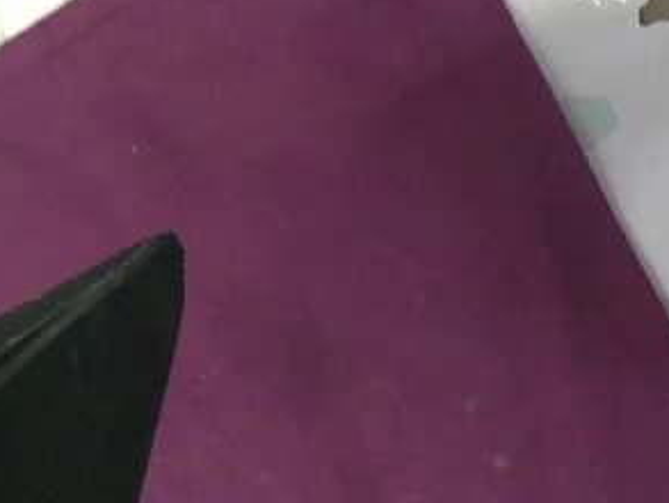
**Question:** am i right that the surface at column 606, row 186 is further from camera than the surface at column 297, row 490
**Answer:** Nope.

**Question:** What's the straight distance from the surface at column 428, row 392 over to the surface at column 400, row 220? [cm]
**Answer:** Around 3.8 centimeters.

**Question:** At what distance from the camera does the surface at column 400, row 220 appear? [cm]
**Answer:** Around 18.5 centimeters.

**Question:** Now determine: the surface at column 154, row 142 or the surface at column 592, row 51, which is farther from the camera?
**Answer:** The surface at column 154, row 142.

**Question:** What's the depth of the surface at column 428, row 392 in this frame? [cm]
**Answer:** Around 19.6 centimeters.

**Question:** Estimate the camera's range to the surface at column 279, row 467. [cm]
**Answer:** Around 21.7 centimeters.

